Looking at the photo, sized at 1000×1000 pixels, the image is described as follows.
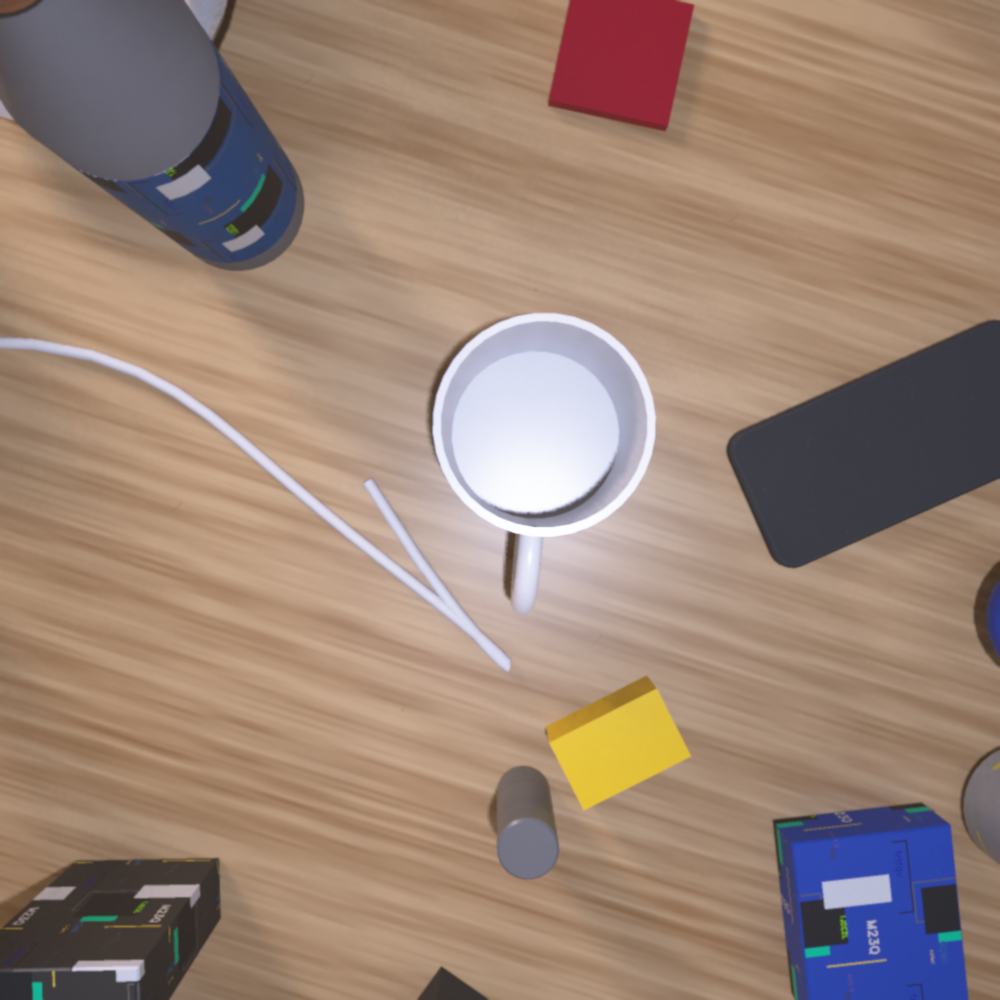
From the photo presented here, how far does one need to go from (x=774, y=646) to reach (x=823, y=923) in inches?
4.95

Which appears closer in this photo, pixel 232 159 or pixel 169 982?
pixel 232 159

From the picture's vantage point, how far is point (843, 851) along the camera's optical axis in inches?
14.46

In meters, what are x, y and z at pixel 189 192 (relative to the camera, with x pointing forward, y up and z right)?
(0.289, 0.111, -0.112)

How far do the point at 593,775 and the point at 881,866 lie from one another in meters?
0.14

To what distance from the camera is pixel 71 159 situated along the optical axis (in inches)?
10.06

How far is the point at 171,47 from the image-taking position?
0.24m

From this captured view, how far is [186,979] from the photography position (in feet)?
1.30

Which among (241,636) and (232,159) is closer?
(232,159)

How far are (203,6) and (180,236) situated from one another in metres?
0.12

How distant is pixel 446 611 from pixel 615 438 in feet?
0.38

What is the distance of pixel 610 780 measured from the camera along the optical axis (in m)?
0.37

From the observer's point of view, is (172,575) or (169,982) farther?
(172,575)

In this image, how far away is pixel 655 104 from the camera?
37.8cm

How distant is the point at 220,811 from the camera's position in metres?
0.39

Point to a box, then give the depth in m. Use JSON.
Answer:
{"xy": [871, 905], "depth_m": 0.368}

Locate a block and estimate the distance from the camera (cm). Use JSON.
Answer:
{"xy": [616, 742], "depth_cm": 36.8}

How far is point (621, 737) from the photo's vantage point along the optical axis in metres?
0.37

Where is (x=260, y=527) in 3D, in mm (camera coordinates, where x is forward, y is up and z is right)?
(390, -13, -116)
